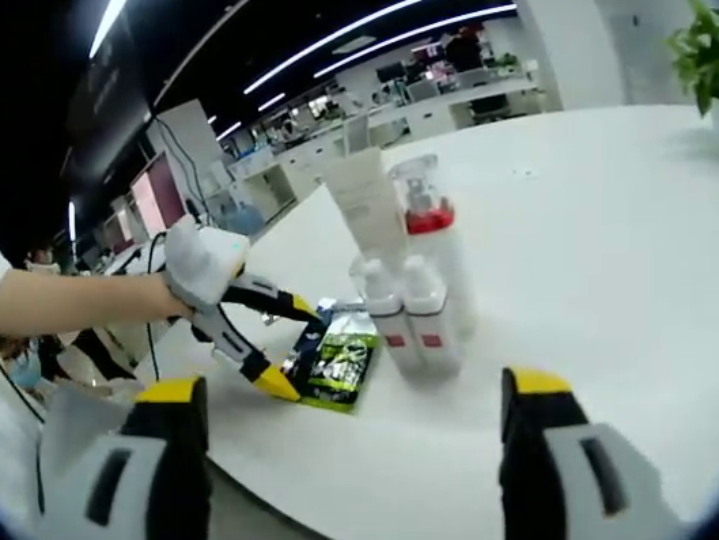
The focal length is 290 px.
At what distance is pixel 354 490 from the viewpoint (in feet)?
0.565

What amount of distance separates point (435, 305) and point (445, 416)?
0.315ft

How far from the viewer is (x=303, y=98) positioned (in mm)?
4753

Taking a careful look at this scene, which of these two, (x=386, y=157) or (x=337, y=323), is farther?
(x=386, y=157)

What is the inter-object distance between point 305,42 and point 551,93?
388.9cm

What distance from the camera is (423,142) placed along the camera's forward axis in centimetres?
100.7

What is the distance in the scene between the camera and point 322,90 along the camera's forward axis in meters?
4.717

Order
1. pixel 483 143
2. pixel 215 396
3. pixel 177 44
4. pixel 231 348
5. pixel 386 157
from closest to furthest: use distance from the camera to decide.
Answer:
1. pixel 231 348
2. pixel 215 396
3. pixel 483 143
4. pixel 386 157
5. pixel 177 44

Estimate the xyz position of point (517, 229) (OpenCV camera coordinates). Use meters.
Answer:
(0.219, -0.053, 0.350)

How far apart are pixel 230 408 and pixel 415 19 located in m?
5.821

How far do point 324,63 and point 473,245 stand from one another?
18.597 feet

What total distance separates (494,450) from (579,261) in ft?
0.738

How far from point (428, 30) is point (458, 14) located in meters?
0.711

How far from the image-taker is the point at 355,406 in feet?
0.797

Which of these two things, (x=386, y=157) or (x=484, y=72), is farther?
(x=484, y=72)

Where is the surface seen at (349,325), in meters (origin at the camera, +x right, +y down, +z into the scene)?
(-0.011, 0.066, 0.335)

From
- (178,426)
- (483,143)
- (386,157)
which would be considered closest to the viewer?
(178,426)

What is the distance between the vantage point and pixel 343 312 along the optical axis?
361mm

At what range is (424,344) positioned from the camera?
0.696 ft

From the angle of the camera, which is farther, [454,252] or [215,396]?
[215,396]

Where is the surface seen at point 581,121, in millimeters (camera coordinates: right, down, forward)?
(692, -439, 591)

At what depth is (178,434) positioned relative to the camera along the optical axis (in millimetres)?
64

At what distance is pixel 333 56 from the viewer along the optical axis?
4.297 meters
